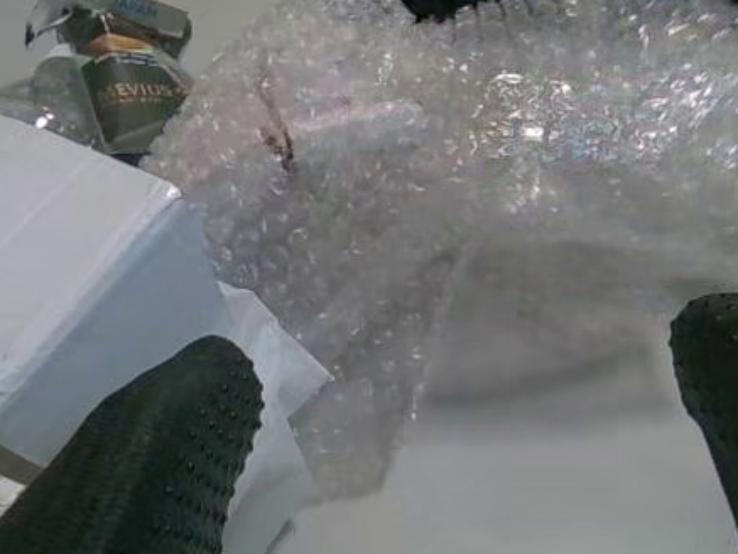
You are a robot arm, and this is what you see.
farther of the spot at (159, 198) and the spot at (625, 414): The spot at (625, 414)
3D distance between the box located at (14, 277) and the spot at (98, 247): 0.015 meters
real distance the spot at (625, 414) to the bubble wrap located at (537, 159): 0.094 meters
the box located at (14, 277) distance to camera: 0.118 meters
closer one (the spot at (98, 247), the spot at (401, 156)): The spot at (98, 247)
the bubble wrap located at (537, 159) depth (from camera): 0.154 meters
